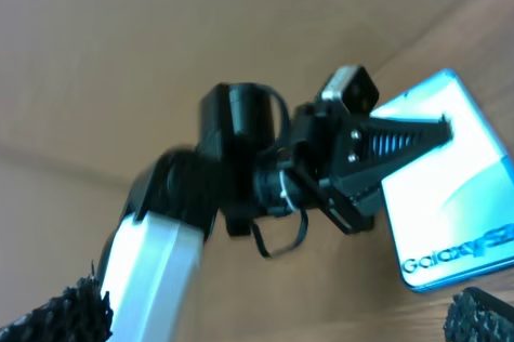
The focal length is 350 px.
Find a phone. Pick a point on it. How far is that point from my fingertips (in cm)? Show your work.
Where the fingertips would meet: at (287, 304), depth ≈ 9.5 cm
Phone: at (472, 225), depth ≈ 17.6 cm
Forward = object depth - fingertip depth = 17.6 - 9.5 = 8.1 cm
Right of the fingertips ≈ 9.3 cm
Down from the fingertips ≈ -0.9 cm
Distance = √(forward² + right² + down²) = √(8.1² + 9.3² + (-0.9)²) = 12.4 cm
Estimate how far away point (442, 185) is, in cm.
20.0
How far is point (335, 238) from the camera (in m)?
0.58
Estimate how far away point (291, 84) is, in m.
0.60
